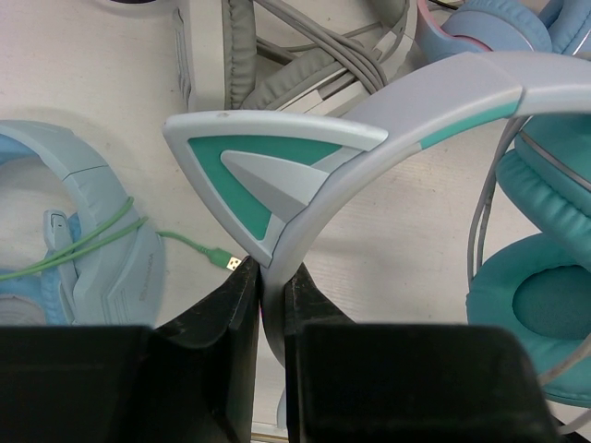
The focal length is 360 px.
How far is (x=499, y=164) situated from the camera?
12.8cm

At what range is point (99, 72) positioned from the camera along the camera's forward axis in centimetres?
31.2

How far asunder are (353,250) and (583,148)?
245 mm

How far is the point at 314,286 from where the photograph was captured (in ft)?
0.36

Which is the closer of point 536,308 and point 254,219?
point 254,219

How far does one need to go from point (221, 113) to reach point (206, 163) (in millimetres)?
15

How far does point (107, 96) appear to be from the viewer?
0.31 m

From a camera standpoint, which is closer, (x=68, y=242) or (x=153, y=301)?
(x=68, y=242)

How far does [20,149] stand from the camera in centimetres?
24.9

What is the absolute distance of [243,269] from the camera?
128 millimetres

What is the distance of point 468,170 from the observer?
1.106ft

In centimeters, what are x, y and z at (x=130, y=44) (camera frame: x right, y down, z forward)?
(-13.7, -15.6, 31.0)

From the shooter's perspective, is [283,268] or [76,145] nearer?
[283,268]

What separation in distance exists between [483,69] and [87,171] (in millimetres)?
248

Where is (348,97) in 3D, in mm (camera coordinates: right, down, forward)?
(39, -82, 234)

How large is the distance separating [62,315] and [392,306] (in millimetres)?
276

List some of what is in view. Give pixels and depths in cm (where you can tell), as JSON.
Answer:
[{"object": "green cable", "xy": [216, 256]}, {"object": "white headband", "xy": [443, 101], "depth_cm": 8.4}, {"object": "grey-white headset", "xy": [277, 65]}]

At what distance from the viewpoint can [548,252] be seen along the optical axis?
6.39 inches
